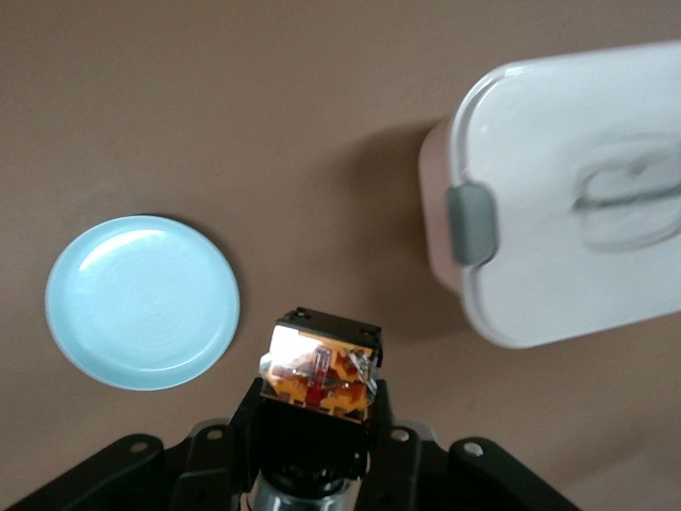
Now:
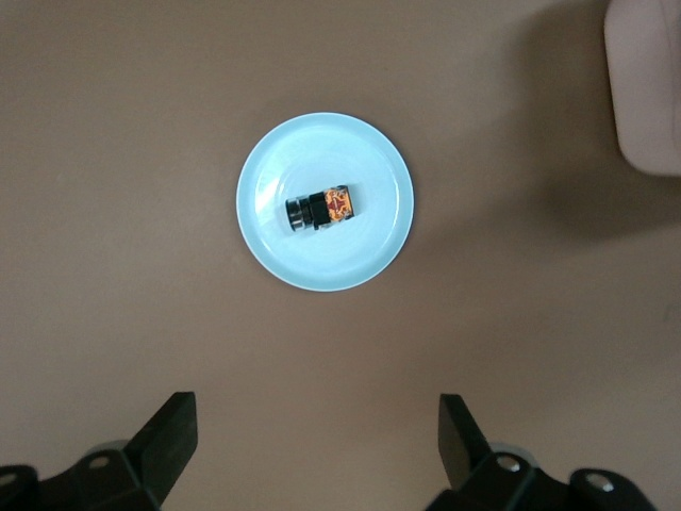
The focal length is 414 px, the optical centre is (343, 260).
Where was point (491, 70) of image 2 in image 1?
[320, 186]
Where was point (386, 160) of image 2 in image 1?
[214, 263]
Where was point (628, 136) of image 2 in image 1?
[434, 259]
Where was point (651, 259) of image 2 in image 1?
[457, 359]
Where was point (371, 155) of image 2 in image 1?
[199, 258]
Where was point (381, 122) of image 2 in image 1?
[211, 225]
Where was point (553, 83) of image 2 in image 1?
[377, 202]
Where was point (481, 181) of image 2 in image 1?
[308, 286]
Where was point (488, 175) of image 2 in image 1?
[315, 280]
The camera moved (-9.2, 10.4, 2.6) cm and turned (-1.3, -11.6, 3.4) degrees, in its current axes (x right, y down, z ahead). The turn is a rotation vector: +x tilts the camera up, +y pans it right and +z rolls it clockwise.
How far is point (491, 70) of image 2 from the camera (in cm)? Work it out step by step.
In image 1: (320, 186)
Lens distortion: small
Without the rotation = (320, 186) rotated by (1.3, 11.6, -3.4) degrees = (400, 175)
Disparity in y = 175 - 70 = 105 px
Pixels from centre = 175 - 260 = -85 px
Depth = (focal length × move down - pixels from centre × move ahead) / disparity = (414 × 10.4 - (-85) × 2.6) / 105 = (4305.6 - (-221)) / 105 = 4526.6 / 105 = 43.1 cm
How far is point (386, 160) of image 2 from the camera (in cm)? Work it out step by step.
In image 1: (214, 263)
Lens distortion: small
Without the rotation = (214, 263) rotated by (1.3, 11.6, -3.4) degrees = (302, 259)
Disparity in y = 259 - 160 = 99 px
Pixels from centre = 259 - 260 = -1 px
Depth = (focal length × move down - pixels from centre × move ahead) / disparity = (414 × 10.4 - (-1) × 2.6) / 99 = (4305.6 - (-2.6)) / 99 = 4308.2 / 99 = 43.5 cm
